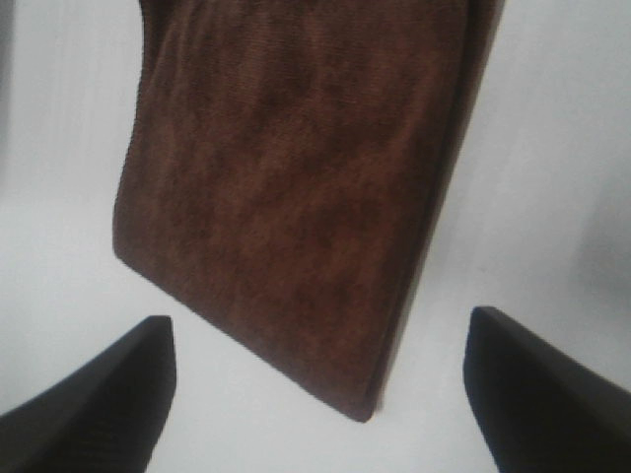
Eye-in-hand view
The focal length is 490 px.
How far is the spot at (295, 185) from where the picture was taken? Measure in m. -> 0.202 m.
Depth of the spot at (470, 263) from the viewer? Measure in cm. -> 16.8 cm.
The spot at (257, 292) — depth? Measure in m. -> 0.220 m.
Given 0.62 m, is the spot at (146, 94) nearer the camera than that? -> Yes.
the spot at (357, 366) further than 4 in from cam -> Yes.
